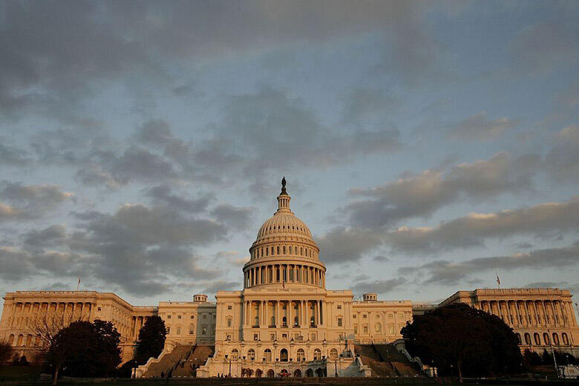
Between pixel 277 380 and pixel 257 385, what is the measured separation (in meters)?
12.9

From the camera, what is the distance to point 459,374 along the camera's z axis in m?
66.0

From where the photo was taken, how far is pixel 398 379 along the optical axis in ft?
228

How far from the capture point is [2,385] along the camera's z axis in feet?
183

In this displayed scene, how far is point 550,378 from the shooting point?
65.6m

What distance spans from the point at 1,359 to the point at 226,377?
3513cm

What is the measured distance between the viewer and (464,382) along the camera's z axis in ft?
207

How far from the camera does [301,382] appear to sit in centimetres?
6169

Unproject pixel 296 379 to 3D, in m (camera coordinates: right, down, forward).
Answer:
(0.94, 24.86, 67.75)

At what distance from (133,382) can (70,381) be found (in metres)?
9.35

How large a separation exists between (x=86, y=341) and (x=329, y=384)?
38711 millimetres

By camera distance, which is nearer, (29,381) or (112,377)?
(29,381)

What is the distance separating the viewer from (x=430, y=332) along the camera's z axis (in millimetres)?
79312

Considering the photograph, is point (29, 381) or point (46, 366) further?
point (46, 366)

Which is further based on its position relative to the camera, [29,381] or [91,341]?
[91,341]

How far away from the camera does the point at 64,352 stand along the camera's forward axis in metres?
67.1

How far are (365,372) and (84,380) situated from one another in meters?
40.5

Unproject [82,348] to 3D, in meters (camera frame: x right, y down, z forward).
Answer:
(-30.37, 22.84, 74.75)

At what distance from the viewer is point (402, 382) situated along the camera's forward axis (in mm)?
61344

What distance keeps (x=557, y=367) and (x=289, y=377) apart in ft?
136

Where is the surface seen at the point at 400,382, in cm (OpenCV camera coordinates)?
(1339, 2289, 6141)
